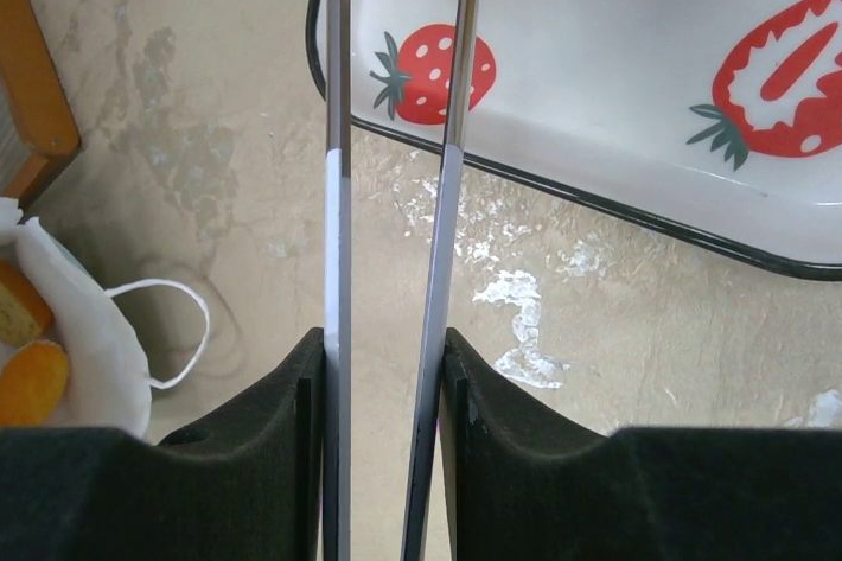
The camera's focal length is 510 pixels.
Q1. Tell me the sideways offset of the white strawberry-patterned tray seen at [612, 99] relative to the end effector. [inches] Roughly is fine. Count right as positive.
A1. 3

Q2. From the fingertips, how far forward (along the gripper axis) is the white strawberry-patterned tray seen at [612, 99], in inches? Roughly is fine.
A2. 4

